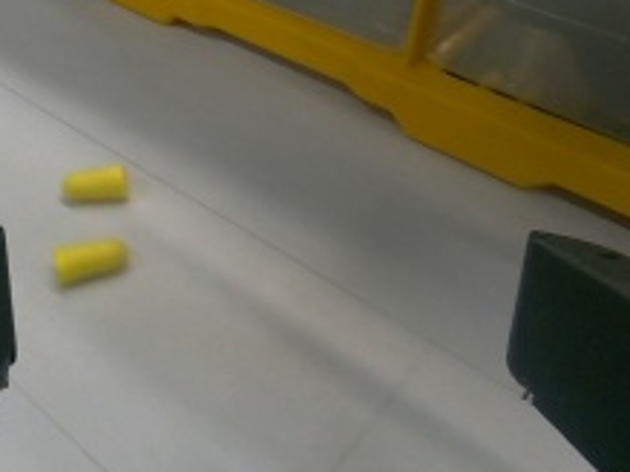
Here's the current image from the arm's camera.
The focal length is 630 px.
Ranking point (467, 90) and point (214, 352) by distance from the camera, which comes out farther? point (467, 90)
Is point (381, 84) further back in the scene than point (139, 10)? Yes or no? No
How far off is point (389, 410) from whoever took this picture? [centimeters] 18.2
